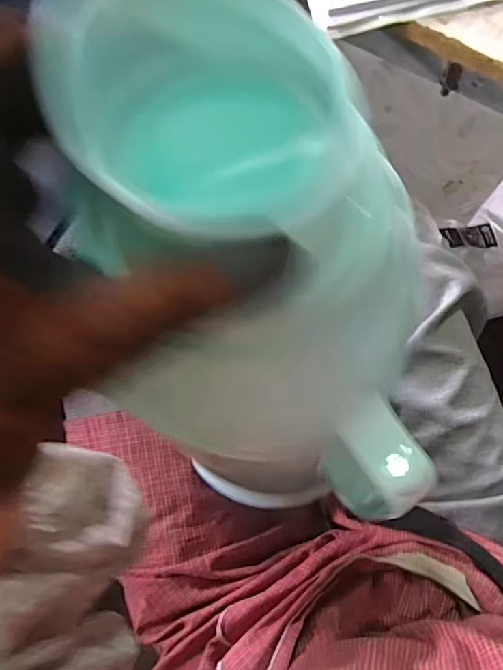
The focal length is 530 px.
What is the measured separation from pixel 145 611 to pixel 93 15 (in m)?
0.423

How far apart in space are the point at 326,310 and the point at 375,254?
0.036 meters

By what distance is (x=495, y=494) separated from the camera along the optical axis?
0.398m

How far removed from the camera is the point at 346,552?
0.397m

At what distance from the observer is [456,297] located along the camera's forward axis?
42.2cm

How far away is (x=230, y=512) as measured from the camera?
1.511 ft

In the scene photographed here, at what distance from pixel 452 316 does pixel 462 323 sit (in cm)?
1.2

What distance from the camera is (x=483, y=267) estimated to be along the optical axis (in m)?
0.546

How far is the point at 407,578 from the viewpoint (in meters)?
0.366

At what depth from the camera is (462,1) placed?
41.0cm

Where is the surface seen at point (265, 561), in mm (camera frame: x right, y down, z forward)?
(16, 197, 445)

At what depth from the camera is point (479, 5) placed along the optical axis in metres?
0.409

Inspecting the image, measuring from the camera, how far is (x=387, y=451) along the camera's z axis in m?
0.214

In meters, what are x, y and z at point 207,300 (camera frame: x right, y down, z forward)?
(-0.008, -0.007, 0.139)

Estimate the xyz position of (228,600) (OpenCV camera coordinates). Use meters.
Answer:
(-0.014, 0.216, 0.421)
